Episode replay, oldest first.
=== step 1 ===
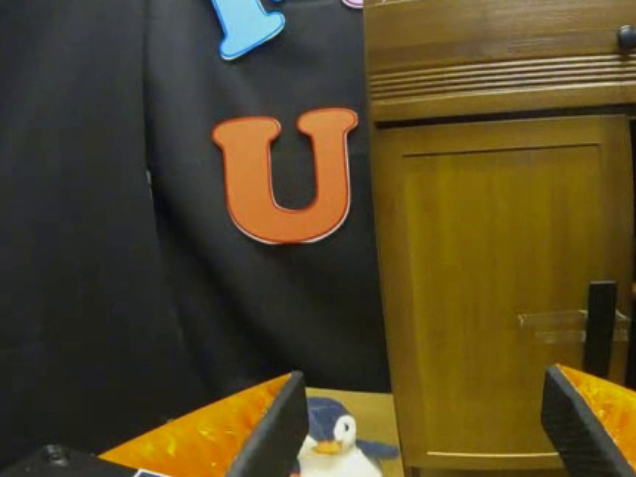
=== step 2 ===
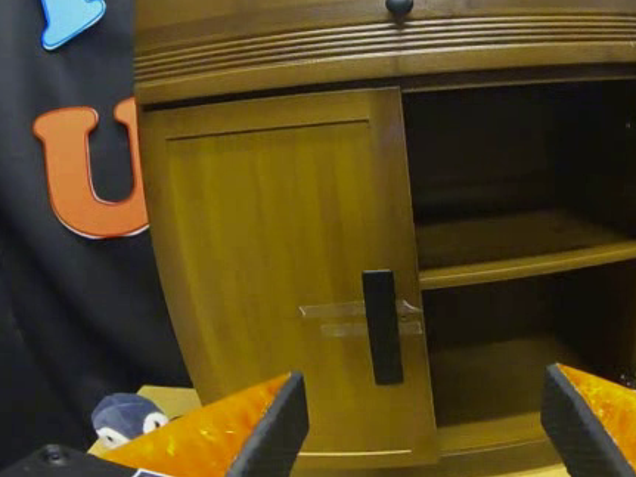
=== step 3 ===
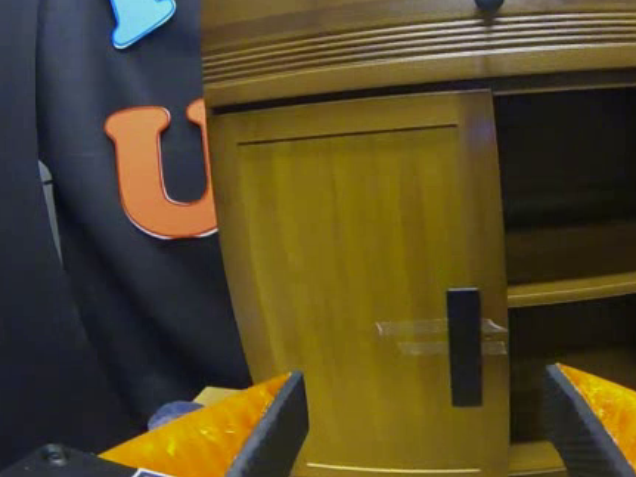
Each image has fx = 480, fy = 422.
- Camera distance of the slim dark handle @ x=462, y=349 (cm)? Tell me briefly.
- 40.3 centimeters from the camera.
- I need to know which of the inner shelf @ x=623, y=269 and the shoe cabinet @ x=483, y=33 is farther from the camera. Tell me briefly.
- The farther one is the inner shelf.
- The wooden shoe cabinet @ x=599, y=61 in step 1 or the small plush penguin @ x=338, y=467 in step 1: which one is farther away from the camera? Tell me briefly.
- It's the small plush penguin.
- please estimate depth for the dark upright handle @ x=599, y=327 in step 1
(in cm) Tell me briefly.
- 41.4 centimeters, roughly.
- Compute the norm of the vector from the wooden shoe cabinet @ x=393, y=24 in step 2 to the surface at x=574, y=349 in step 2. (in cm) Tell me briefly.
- 64.4 centimeters or so.
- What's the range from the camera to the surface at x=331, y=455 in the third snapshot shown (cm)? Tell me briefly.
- It's roughly 53.6 centimeters from the lens.
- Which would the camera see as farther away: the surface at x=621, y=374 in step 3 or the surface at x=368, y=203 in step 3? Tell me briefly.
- The surface at x=621, y=374 in step 3 is further away.
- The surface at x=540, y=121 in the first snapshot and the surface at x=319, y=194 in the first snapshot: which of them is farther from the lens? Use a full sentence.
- The surface at x=319, y=194 in the first snapshot lies farther out.
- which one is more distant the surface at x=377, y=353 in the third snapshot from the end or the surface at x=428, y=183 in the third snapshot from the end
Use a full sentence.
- The surface at x=377, y=353 in the third snapshot from the end is the farther one.
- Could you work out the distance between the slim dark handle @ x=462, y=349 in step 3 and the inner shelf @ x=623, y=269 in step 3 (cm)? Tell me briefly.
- Estimated: 18.6 centimeters.
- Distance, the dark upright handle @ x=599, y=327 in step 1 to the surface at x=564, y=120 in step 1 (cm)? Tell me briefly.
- The distance is about 24.5 centimeters.
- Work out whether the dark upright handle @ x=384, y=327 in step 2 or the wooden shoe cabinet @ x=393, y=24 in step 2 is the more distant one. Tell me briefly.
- Probably the dark upright handle.
